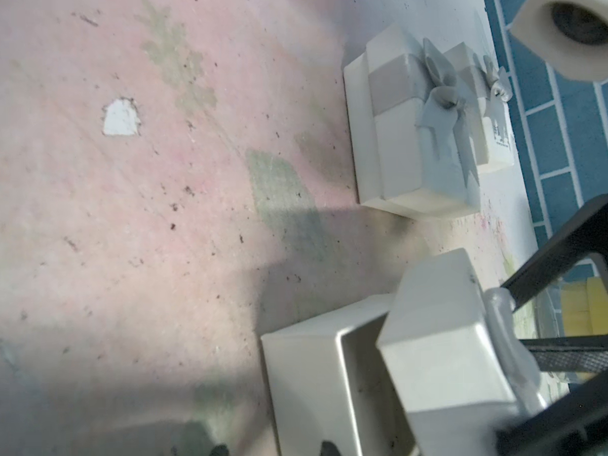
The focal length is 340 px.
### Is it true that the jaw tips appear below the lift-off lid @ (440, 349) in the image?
yes

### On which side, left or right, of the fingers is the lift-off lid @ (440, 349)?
right

